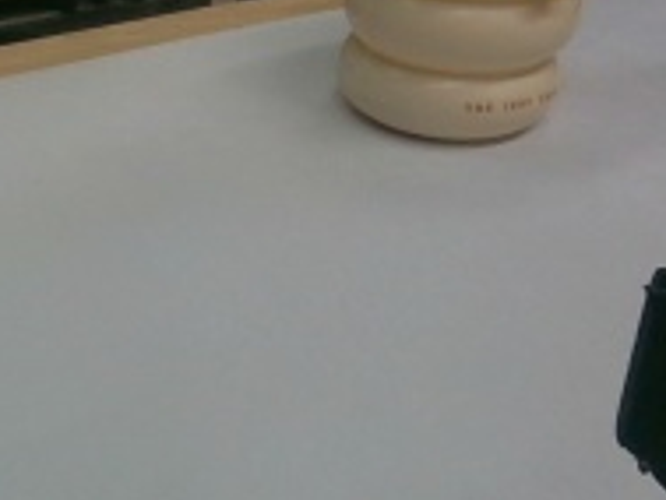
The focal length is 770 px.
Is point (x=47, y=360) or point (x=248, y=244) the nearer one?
point (x=47, y=360)
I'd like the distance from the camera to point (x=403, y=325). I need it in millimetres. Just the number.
259
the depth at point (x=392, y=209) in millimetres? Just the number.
316
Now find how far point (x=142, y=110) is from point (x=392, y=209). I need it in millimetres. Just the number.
138
